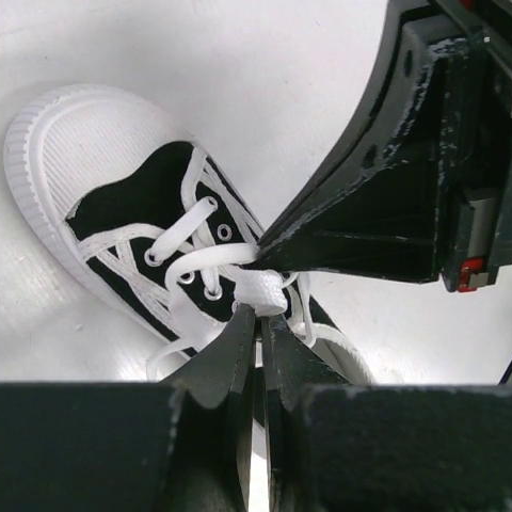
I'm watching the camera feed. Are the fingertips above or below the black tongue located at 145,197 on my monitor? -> below
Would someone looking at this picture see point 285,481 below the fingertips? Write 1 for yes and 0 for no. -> 1
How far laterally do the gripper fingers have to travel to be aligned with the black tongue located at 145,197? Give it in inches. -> left: 2.1 in
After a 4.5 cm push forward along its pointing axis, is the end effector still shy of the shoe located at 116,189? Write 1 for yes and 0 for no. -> 1
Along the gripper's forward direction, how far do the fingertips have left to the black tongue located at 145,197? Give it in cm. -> 6.4 cm
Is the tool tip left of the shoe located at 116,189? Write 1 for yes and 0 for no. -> 0
